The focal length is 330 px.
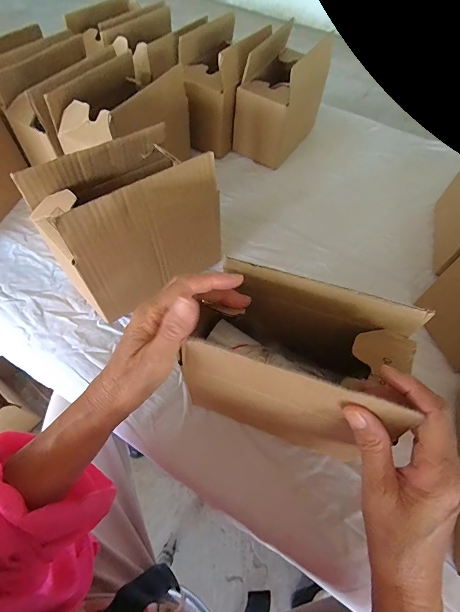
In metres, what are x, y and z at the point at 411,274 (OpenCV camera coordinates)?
(0.260, -0.045, 0.477)

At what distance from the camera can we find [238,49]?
505mm

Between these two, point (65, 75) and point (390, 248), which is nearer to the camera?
point (65, 75)

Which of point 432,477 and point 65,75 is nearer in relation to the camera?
point 432,477

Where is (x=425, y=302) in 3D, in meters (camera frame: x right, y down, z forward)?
(0.244, -0.004, 0.415)

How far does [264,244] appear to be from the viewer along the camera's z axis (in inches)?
19.21

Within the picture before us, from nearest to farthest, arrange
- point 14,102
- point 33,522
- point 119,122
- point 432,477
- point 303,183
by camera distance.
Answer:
point 432,477
point 33,522
point 119,122
point 14,102
point 303,183

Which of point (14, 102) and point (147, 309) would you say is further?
point (14, 102)

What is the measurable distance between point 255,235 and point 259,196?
95 millimetres

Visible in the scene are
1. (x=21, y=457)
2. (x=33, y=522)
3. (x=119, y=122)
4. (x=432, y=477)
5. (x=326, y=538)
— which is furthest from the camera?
(x=119, y=122)

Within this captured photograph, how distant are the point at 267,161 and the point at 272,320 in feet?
1.217

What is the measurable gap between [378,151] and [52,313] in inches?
24.87

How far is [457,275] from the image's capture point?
1.199 feet

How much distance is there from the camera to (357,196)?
565 mm

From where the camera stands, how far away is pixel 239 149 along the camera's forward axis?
2.006 feet

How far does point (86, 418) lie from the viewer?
24.1 cm

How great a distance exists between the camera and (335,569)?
0.311m

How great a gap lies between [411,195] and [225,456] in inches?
20.53

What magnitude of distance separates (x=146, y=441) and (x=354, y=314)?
24.9 cm

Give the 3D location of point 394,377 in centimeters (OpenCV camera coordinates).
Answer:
(11.1, 4.8, 22.5)

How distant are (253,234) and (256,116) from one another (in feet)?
0.700

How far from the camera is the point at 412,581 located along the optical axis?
0.195 m

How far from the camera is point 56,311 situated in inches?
16.82
